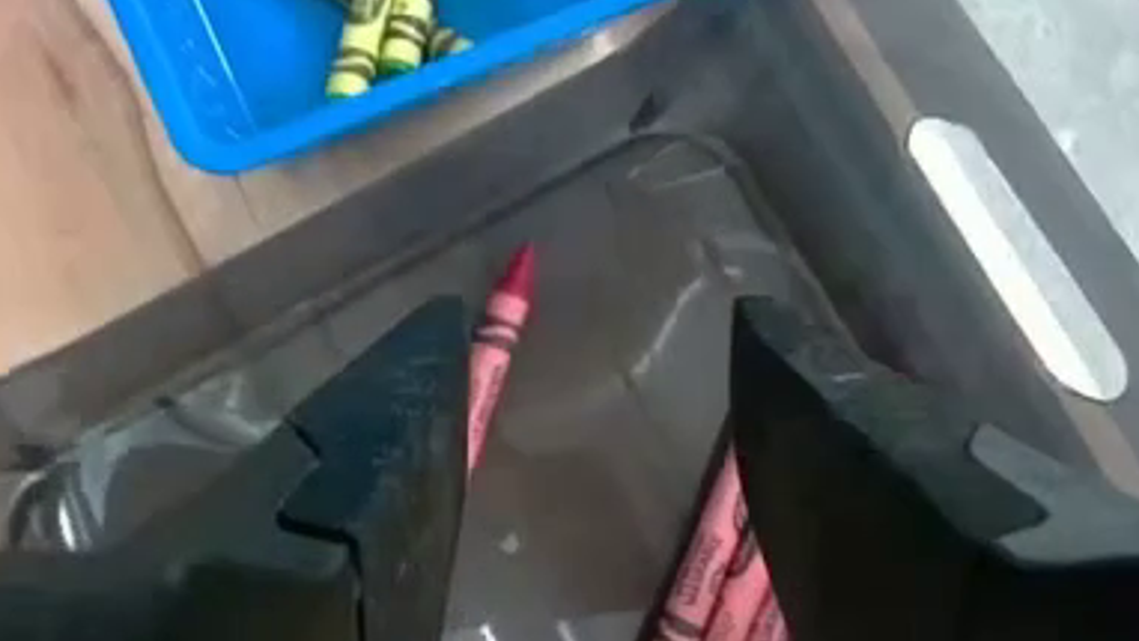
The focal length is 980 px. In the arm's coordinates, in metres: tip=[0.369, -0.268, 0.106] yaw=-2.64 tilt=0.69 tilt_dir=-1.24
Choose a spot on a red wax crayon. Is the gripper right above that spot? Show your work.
Red wax crayon: at (496, 332)
Going straight down, the gripper lands at: (507, 424)
Error right in the picture ≈ -0.003 m
Error up in the picture ≈ 0.019 m
Picture right, in the arm's axes = (cos(yaw), sin(yaw)) = (cos(-2.64), sin(-2.64)) = (-0.877, -0.481)
Picture up, in the arm's axes = (-sin(yaw), cos(yaw)) = (0.481, -0.877)
Move = error right * picture right + error up * picture up = -0.003 * (-0.877, -0.481) + 0.019 * (0.481, -0.877) = (0.012, -0.015) m
Goal = tip + move = (0.369, -0.268) + (0.012, -0.015) = (0.381, -0.283) m
Distance to move = sqrt(0.012^2 + (-0.015)^2) = 0.019 m
Lined up (within 0.02 m)? 0.019 < 0.02, so yes
